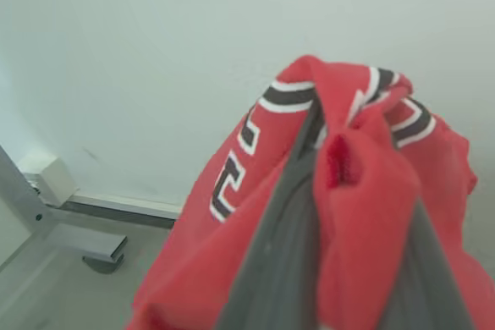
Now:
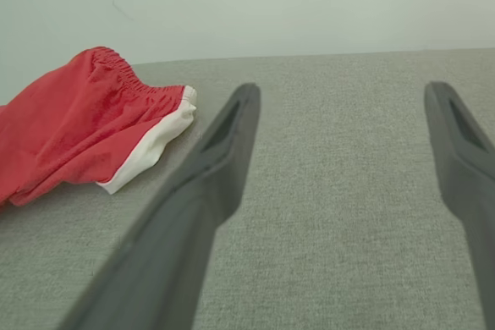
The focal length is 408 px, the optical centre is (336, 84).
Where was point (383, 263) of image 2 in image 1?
out of view
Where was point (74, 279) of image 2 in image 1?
out of view
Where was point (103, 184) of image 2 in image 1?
out of view
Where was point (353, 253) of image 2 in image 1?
out of view
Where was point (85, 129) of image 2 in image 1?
out of view
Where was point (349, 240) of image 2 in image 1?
out of view
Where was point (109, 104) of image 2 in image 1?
out of view
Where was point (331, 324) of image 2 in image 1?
out of view
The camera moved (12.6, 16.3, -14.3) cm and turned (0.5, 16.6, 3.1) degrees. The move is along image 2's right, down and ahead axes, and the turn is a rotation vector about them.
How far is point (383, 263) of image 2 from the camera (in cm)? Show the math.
In image 1: out of view, so can't triangulate
Depth by eye ≈ 23.3 cm
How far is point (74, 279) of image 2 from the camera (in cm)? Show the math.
In image 1: out of view, so can't triangulate
Depth by eye ≈ 23.1 cm
